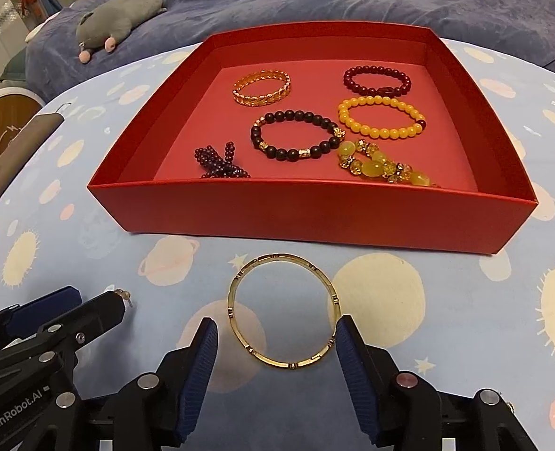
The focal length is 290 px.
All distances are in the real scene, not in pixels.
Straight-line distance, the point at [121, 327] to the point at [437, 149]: 24.4 centimeters.
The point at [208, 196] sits 13.9 centimeters from the camera.
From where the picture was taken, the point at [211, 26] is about 72.5 centimeters away.
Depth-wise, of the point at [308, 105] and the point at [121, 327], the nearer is the point at [121, 327].
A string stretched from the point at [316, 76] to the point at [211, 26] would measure 69.2 centimeters.
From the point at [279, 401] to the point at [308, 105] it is 22.2 centimeters.
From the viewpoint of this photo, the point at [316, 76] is 26.7 centimeters away.
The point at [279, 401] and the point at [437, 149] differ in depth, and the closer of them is the point at [279, 401].
